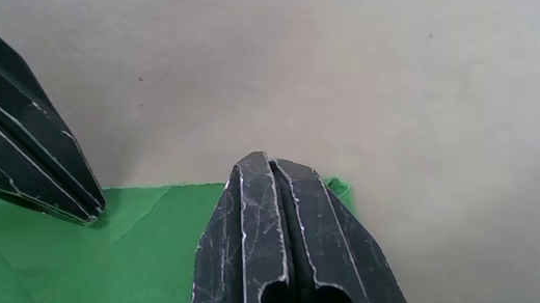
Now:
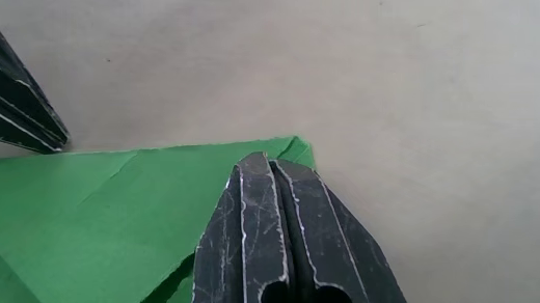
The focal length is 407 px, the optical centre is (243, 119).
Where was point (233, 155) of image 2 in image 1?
hidden
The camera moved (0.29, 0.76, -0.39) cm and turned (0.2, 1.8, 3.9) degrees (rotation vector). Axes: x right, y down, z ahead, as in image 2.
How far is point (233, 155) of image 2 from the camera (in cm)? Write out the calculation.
Same point in image 1: hidden, so can't triangulate
Depth ≈ 10.8 cm
